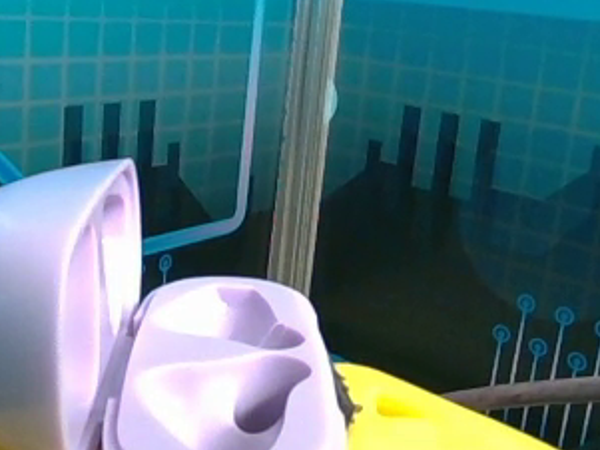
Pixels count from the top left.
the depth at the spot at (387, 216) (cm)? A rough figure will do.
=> Somewhere near 87 centimetres.
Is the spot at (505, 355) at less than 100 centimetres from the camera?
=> yes
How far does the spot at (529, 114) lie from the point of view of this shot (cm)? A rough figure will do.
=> 76 centimetres, roughly.
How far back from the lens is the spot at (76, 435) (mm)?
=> Depth: 65 millimetres.
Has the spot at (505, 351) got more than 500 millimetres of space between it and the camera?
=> yes
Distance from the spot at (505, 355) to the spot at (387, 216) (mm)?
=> approx 183 millimetres
